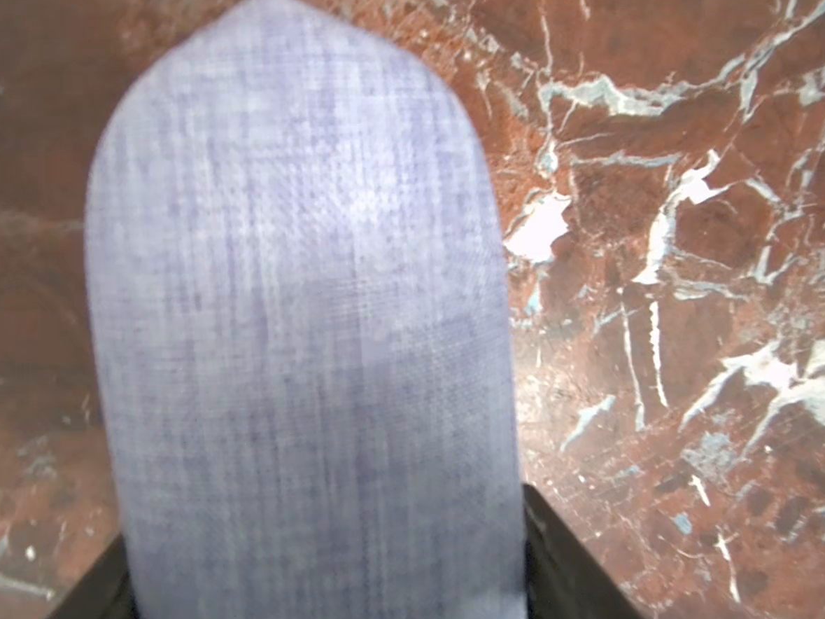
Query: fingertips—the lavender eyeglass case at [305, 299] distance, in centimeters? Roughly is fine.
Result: The gap is 5 centimeters.
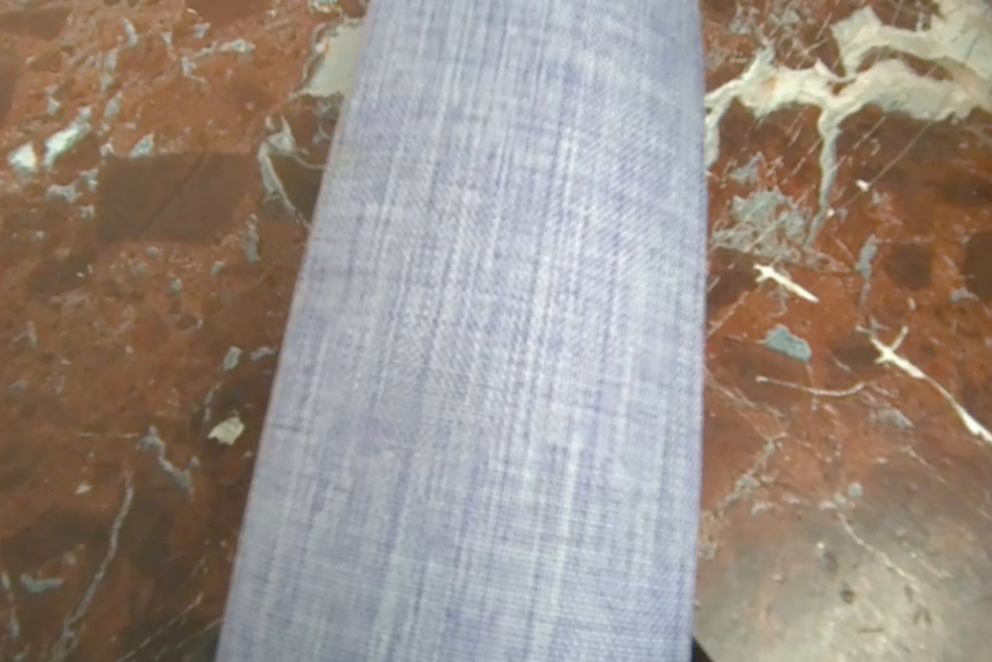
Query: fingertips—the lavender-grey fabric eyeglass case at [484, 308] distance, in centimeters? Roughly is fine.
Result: The gap is 6 centimeters.
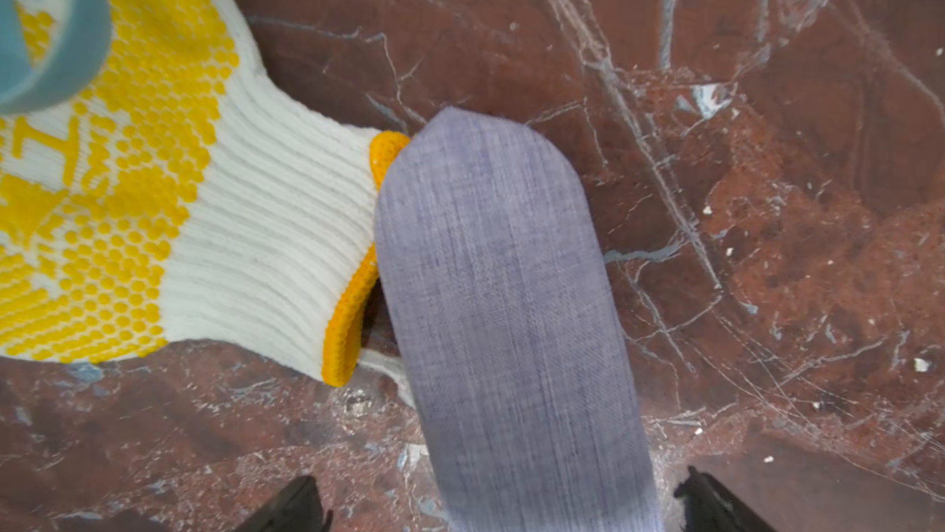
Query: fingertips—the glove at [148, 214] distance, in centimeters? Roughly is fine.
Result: The gap is 12 centimeters.
